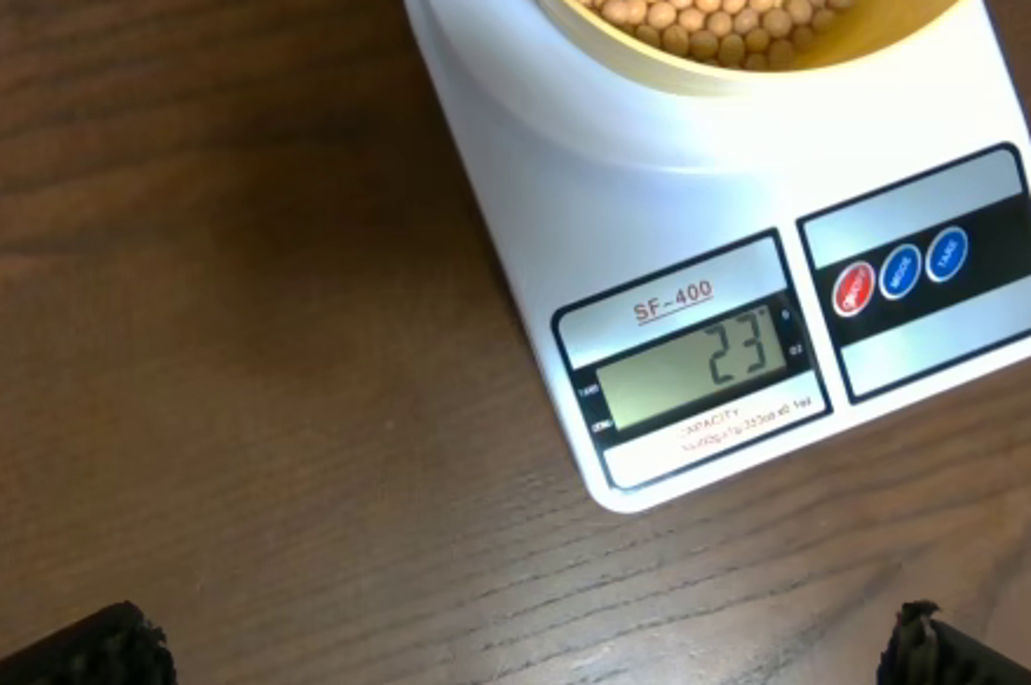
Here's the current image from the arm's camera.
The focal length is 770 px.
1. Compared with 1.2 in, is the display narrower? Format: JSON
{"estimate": true}
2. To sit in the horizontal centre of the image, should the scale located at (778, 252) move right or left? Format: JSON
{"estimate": "left"}
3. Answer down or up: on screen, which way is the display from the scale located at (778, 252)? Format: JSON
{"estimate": "down"}
